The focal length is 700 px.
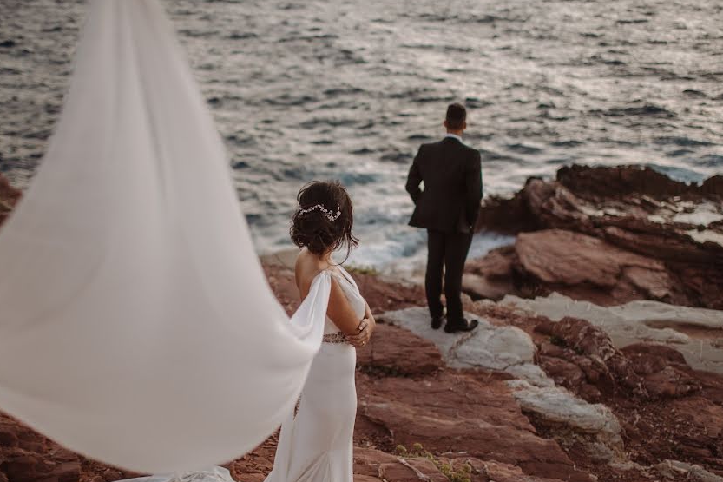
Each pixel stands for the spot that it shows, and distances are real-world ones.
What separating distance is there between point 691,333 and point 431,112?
41.7ft

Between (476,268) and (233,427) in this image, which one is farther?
(476,268)

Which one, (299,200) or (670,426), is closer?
(299,200)

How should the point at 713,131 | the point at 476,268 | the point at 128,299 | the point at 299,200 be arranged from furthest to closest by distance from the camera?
the point at 713,131 > the point at 476,268 > the point at 299,200 > the point at 128,299

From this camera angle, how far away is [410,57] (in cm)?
2391

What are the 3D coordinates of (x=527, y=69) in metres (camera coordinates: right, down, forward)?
(5.32, -5.52, 22.24)

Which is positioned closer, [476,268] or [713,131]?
[476,268]

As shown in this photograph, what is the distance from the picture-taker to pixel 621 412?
6480 mm

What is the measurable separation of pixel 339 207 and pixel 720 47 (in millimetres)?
19458

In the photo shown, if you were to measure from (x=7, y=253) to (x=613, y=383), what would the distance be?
19.4 ft

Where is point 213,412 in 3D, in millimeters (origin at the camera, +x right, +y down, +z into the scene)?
(-566, 656, 2679)

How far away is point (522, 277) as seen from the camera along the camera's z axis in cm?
1074

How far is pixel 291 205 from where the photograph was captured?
15.6 metres

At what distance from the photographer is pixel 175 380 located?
255cm

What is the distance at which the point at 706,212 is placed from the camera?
12.5 meters

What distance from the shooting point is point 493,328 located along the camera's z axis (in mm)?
7420

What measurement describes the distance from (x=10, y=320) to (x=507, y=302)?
308 inches

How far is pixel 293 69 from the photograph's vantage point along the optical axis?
23054 millimetres

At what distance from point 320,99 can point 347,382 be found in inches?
712

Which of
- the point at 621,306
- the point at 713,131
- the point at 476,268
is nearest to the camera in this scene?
the point at 621,306

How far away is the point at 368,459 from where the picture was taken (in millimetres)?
4565

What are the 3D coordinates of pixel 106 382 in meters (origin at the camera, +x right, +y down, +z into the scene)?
(-0.90, 0.50, 2.47)

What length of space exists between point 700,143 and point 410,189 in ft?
37.2
